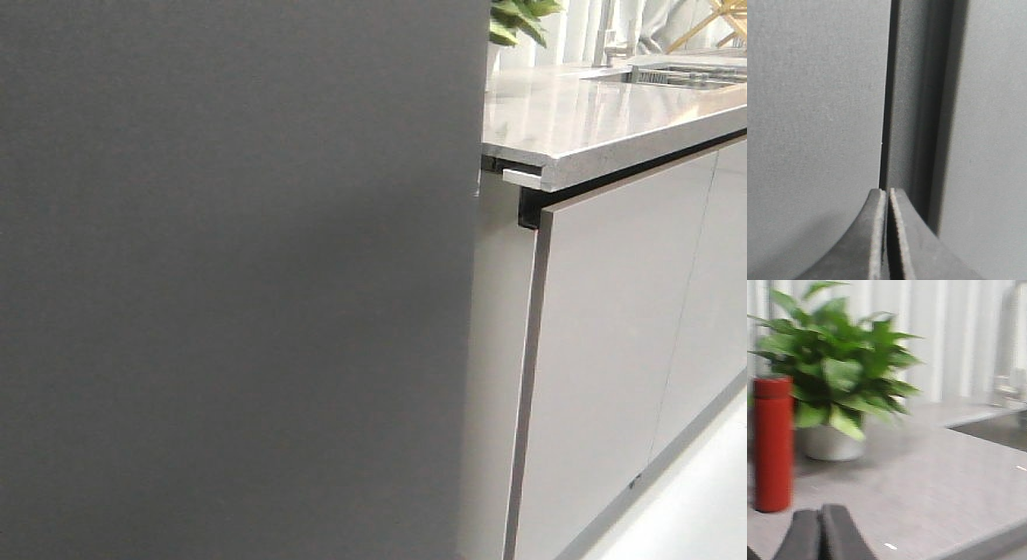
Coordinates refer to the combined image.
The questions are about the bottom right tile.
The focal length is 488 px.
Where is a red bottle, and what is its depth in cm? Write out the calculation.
Location: (772, 443)
Opposite edges: (772, 377), (772, 512)
Apparent span = 512 - 377 = 135 px
Actual span ≈ 22.7 cm
Distance = focal length · actual span / apparent span = 488 · 22.7 / 135 = 82.1 cm
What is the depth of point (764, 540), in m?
0.716
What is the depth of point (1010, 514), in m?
0.801
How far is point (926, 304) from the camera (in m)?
1.336
